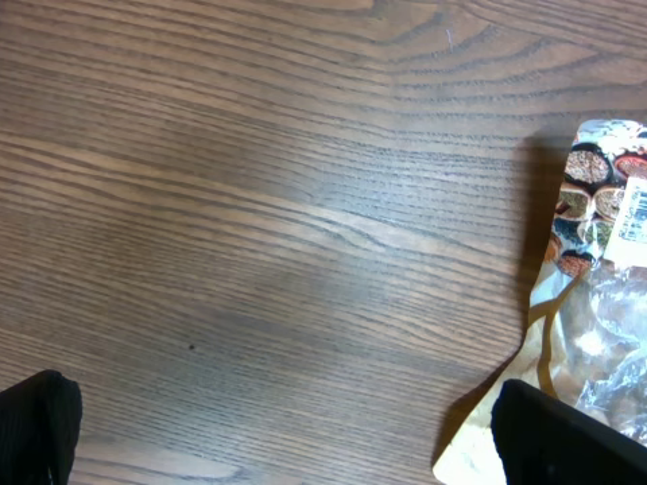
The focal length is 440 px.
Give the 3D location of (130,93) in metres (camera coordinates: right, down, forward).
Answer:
(-0.110, -0.085, 0.240)

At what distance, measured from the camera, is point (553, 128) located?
0.861 feet

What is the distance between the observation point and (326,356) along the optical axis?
0.852 feet

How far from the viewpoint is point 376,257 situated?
0.258m

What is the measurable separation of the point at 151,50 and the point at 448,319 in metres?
0.231

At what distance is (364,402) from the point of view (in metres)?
0.264

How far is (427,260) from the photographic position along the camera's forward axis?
0.261 m

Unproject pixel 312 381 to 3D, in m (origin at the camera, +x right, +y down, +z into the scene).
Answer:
(-0.007, 0.083, 0.260)

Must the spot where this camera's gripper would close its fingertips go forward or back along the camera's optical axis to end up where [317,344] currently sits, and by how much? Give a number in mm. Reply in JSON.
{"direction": "forward", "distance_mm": 164}

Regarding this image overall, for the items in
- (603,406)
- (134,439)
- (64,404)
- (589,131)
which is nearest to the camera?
(64,404)

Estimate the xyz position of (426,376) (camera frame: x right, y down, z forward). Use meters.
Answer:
(0.061, 0.080, 0.266)

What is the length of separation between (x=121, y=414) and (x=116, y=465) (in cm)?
3.3

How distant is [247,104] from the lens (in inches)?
9.68

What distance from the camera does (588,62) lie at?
0.859 feet

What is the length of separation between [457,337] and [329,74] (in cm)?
17.0

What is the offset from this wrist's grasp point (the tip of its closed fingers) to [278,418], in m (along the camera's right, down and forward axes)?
(-0.017, 0.071, 0.165)

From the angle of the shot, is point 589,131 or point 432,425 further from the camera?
point 432,425

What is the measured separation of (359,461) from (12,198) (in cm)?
25.8

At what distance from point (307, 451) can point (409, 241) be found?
140mm

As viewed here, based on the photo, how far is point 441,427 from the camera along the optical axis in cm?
26.9

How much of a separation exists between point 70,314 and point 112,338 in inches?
1.12

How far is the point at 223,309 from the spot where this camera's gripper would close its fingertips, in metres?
0.165

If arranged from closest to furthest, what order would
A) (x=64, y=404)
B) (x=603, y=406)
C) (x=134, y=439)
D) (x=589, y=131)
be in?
(x=64, y=404)
(x=589, y=131)
(x=134, y=439)
(x=603, y=406)

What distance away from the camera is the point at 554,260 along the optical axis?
0.819 feet

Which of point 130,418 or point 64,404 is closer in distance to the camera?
point 64,404

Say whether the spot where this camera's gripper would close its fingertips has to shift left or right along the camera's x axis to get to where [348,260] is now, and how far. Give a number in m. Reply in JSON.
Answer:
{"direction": "right", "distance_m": 0.024}

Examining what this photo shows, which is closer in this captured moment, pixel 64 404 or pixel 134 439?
pixel 64 404
